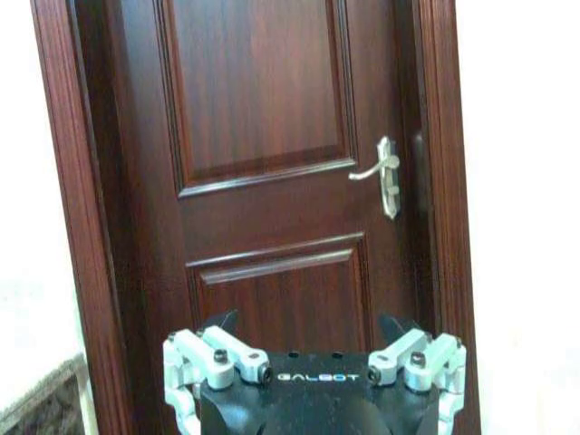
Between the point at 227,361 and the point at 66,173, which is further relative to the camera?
the point at 66,173

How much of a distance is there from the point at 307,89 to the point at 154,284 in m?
0.53

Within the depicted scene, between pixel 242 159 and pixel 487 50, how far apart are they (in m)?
0.56

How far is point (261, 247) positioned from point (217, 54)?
1.209ft

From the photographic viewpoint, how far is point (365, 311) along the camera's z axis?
747 millimetres

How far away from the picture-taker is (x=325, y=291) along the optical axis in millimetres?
745

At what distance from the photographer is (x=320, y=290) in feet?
2.44

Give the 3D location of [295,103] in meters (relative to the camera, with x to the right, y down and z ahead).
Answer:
(0.005, -0.214, 0.721)

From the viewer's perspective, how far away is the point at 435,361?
131 millimetres

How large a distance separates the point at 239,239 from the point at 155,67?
1.225 ft

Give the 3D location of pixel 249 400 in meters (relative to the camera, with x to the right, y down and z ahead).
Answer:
(-0.019, 0.057, 0.125)

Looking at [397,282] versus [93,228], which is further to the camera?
[397,282]

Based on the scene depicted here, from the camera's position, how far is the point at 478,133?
620 millimetres

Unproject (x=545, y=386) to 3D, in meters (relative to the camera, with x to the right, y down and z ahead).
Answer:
(0.549, 0.272, 0.643)

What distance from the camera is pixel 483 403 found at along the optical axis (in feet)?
2.13

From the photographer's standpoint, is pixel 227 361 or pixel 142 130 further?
pixel 142 130

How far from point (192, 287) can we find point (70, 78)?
0.43 m

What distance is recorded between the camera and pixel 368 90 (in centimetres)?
71.5

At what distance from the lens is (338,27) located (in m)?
0.71

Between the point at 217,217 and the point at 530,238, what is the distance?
704 millimetres

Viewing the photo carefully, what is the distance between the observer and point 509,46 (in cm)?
60.9
